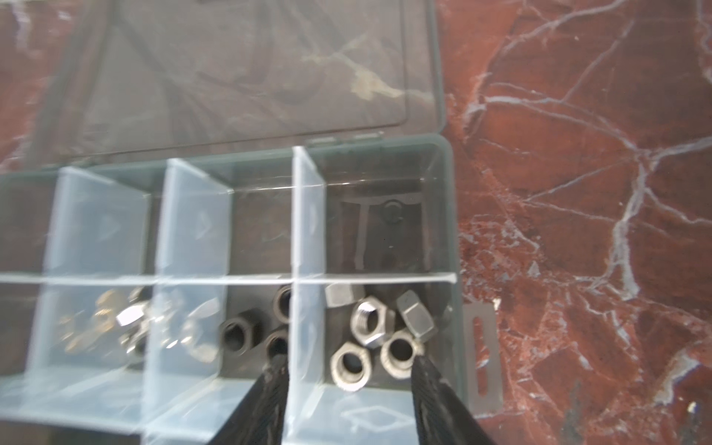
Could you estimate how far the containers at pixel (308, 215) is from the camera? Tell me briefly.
The containers at pixel (308, 215) sits about 5.3 in away.

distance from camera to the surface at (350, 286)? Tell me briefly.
Looks like 5.6 in.

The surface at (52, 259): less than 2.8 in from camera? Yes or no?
No

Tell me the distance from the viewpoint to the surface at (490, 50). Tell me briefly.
6.9 in or so.

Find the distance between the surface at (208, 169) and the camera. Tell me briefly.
About 6.1 in.

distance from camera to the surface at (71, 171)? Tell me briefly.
The depth is 6.0 in.

